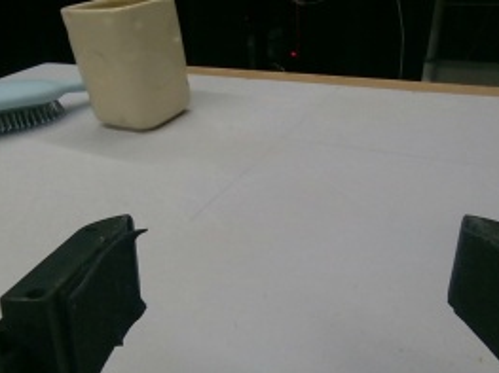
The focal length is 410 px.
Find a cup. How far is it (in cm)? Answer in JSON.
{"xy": [124, 33], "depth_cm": 34.0}
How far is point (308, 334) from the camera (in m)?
0.183
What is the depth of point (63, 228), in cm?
27.1
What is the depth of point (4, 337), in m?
0.065
